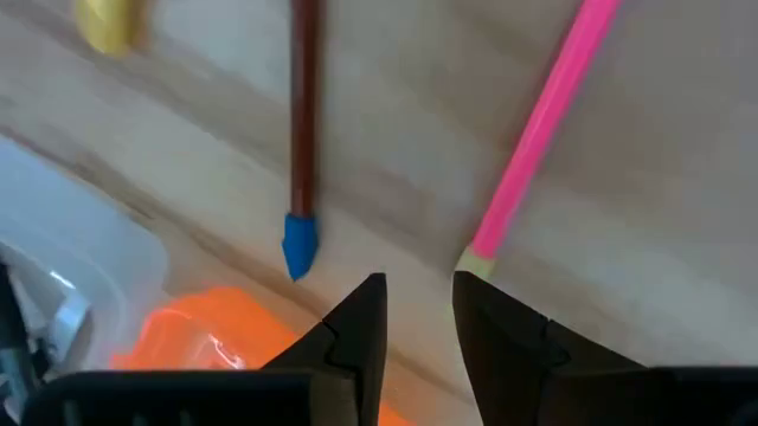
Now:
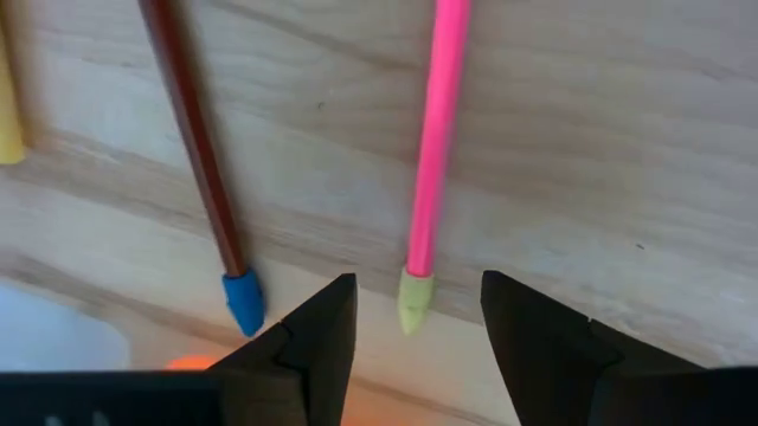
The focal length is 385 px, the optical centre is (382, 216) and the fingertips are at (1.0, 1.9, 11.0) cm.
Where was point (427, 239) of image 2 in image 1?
[501, 223]
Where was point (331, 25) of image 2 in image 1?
out of view
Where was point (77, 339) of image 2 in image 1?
[120, 245]
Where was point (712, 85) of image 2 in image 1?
out of view
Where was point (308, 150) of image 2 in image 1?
[407, 111]
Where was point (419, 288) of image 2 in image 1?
[481, 268]
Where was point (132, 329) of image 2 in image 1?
[174, 247]
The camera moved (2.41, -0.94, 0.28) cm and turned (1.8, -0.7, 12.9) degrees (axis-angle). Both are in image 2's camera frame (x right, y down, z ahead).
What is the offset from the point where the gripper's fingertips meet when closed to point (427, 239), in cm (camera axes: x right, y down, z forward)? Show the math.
Match in image 1: (501, 223)
Lens distortion: small
Corrected for the turn = (501, 223) rotated by (-1.8, 0.7, -12.9) degrees = (506, 208)
Disparity in x = 506 - 427 = 79 px
Pixels from centre = 506 - 382 = 124 px
Depth = (focal length * move right - pixels from centre * move ahead) / disparity = (385 * 2.41 - 124 * 0.28) / 79 = (927.85 - 34.72) / 79 = 893.13 / 79 = 11.3 cm
Right of the camera = (x - centre x) * depth / focal length = (427 - 382) * 11.3 / 385 = 1.3 cm
Down from the camera = (y - centre y) * depth / focal length = (239 - 216) * 11.3 / 385 = 0.7 cm
Offset = (right, down, depth) - fingertips = (1.3, 0.7, 11.3) - (1.0, 1.9, 11.0) = (0.3, -1.2, 0.3) cm
Between the fingers? maybe
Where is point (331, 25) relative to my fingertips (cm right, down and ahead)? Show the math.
Match in image 1: out of view, so can't triangulate
Depth ≈ 9.8 cm
Right of the camera = (x - centre x) * depth / focal length = (331 - 382) * 9.8 / 385 = -1.3 cm
Down from the camera = (y - centre y) * depth / focal length = (25 - 216) * 9.8 / 385 = -4.9 cm
Offset = (right, down, depth) - fingertips = (-1.3, -4.9, 9.8) - (1.0, 1.9, 11.0) = (-2.3, -6.8, -1.2) cm
Between the fingers? no
